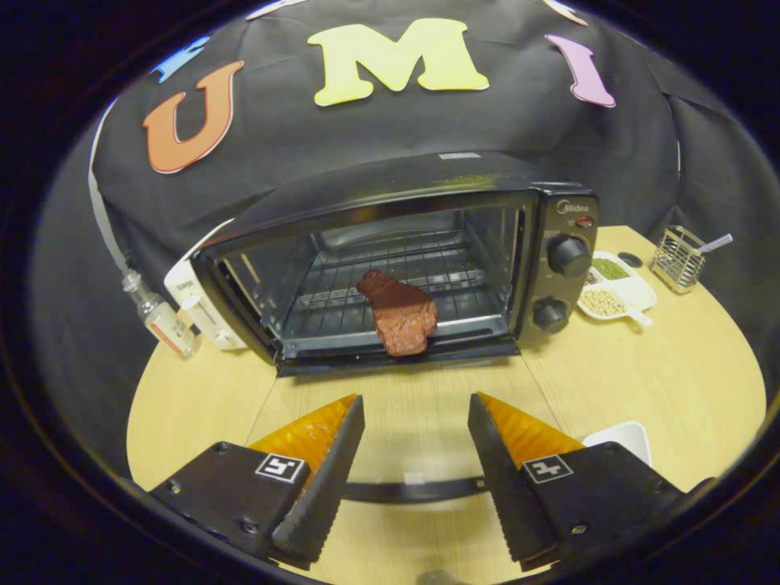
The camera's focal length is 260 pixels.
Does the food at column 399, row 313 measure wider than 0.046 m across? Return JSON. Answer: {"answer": true}
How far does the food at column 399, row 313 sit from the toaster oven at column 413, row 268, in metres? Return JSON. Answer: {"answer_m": 0.129}
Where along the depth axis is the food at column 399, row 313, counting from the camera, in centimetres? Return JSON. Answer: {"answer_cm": 24.1}
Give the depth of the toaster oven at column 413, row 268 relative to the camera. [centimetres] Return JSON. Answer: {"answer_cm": 35.4}
